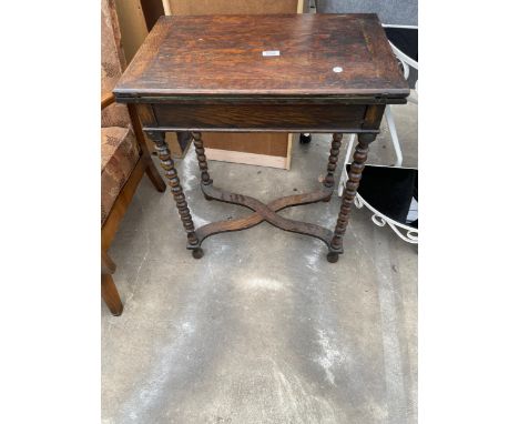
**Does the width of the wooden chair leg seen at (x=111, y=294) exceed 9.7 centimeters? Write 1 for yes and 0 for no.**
0

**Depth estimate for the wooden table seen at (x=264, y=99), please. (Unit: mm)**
about 929 millimeters

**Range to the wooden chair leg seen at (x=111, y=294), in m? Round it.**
about 1.26 meters

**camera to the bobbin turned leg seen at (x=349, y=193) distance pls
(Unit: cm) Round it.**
about 117 centimeters

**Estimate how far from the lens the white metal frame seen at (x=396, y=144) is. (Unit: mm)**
about 1429 millimeters

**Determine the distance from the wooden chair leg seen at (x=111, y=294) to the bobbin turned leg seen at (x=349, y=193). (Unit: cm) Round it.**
about 76 centimeters

